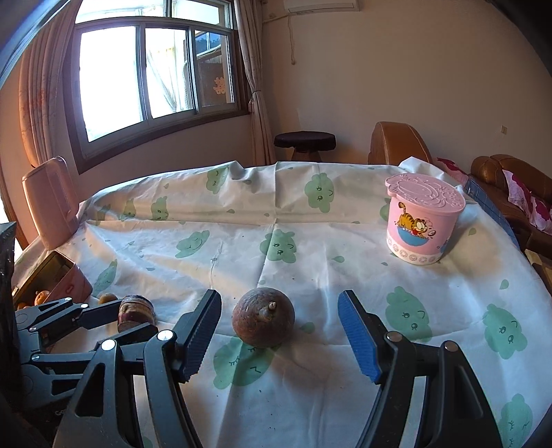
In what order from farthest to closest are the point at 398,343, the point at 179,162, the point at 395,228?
the point at 179,162 > the point at 395,228 > the point at 398,343

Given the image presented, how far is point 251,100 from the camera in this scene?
6.239 ft

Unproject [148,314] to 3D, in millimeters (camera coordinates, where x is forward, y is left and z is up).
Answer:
(141, 105, -62)

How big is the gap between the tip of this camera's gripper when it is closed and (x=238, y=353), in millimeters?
70

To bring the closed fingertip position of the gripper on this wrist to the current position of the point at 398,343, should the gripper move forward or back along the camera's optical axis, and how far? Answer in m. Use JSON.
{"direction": "back", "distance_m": 0.061}

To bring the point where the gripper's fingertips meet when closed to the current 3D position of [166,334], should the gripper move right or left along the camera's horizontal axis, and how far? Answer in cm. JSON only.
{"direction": "left", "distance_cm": 4.8}

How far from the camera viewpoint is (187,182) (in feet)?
1.15

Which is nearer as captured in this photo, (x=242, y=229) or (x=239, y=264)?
(x=239, y=264)

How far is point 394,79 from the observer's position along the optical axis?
142.9cm

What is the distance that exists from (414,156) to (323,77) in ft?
5.07

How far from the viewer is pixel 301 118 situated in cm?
212.3

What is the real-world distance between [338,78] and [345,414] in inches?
96.36

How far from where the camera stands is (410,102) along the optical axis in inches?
58.70

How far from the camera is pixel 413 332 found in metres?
0.15

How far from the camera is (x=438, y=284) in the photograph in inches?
7.25

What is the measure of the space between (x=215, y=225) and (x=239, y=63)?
2272 millimetres

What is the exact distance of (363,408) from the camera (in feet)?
0.34

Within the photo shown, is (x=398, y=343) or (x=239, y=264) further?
(x=239, y=264)

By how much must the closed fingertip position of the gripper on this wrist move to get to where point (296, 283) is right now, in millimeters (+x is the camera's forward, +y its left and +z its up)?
(82, -17, -10)

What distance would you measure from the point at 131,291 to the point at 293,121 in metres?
2.45

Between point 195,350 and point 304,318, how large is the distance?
0.386 ft

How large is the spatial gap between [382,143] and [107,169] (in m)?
1.64

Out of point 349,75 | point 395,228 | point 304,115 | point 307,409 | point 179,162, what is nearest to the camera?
point 307,409

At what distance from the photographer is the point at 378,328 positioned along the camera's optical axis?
3.17 inches

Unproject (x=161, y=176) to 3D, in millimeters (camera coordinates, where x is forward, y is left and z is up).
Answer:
(374, 238, 124)

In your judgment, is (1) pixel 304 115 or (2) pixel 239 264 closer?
(2) pixel 239 264

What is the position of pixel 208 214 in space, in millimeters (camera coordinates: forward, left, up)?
(329, 112, 37)
